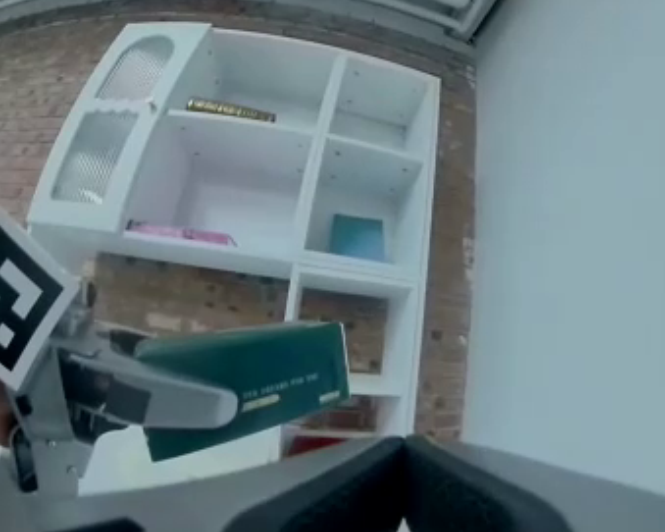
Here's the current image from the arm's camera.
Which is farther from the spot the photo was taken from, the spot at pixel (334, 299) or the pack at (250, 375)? the spot at pixel (334, 299)
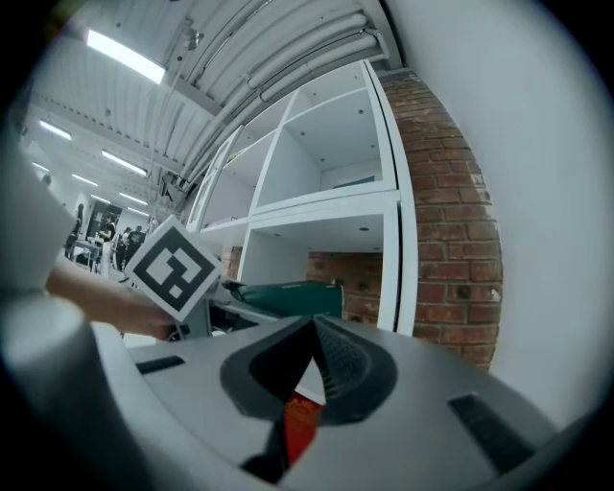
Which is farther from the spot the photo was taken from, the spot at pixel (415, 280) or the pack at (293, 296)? the pack at (293, 296)
